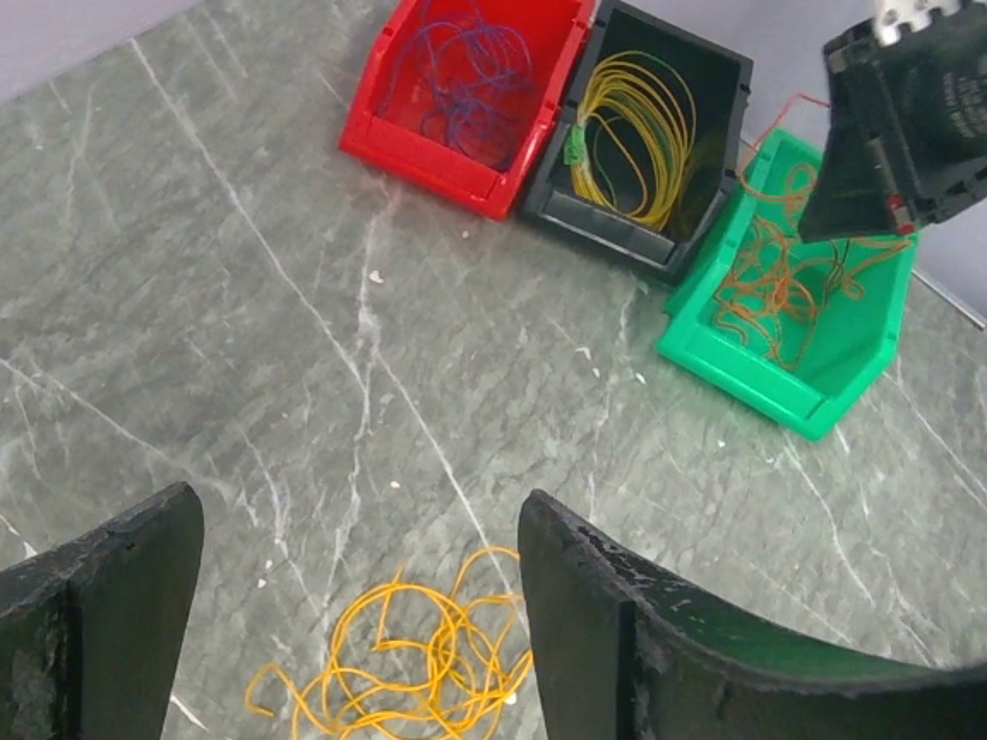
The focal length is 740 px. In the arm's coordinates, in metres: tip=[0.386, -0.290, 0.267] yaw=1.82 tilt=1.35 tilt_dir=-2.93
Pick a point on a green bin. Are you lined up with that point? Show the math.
Green bin: pixel (801, 389)
Going straight down, the gripper lands at: (282, 669)
Gap right in the picture ~ 0.306 m
Gap up in the picture ~ 0.171 m
Picture right, in the arm's axes = (cos(yaw), sin(yaw)) = (cos(1.82), sin(1.82)) = (-0.247, 0.969)
Picture up, in the arm's axes = (-sin(yaw), cos(yaw)) = (-0.969, -0.247)
Move = gap right * picture right + gap up * picture up = 0.306 * (-0.247, 0.969) + 0.171 * (-0.969, -0.247) = (-0.241, 0.254) m
New position = tip + move = (0.386, -0.290) + (-0.241, 0.254) = (0.145, -0.036) m
Distance to move = sqrt((-0.241)**2 + 0.254**2) = 0.350 m
Lined up (within 0.02 m)? 0.350 >= 0.02, so no
